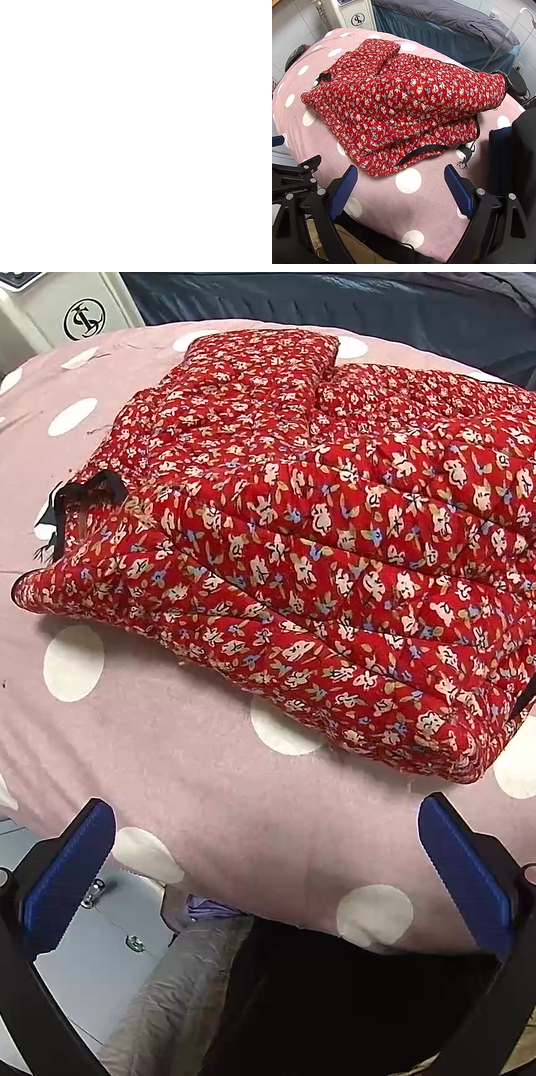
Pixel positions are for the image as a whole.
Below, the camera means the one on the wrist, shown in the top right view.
[request] I need to know: is the folded red coat at x=393, y=113 over 60 cm from the camera?
1. No
2. Yes
[reply] 1.
[request] what is distance between the folded red coat at x=393, y=113 and the spot at pixel x=375, y=198
1. 38.4 cm
2. 21.5 cm
[reply] 2.
[request] What is the distance between the camera and the spot at pixel x=429, y=125?
1. 39.7 cm
2. 62.1 cm
3. 97.4 cm
4. 25.3 cm
[reply] 4.
[request] From this vantage point, how far off is the spot at pixel x=486, y=195?
1. 4.7 cm
2. 2.3 cm
3. 3.3 cm
4. 6.8 cm
[reply] 4.
[request] Depth-wise, the spot at pixel x=331, y=65 or the spot at pixel x=467, y=196: which comes first?
1. the spot at pixel x=331, y=65
2. the spot at pixel x=467, y=196
[reply] 2.
[request] The spot at pixel x=375, y=198: more than 41 cm from the lens or not?
1. Yes
2. No
[reply] 2.
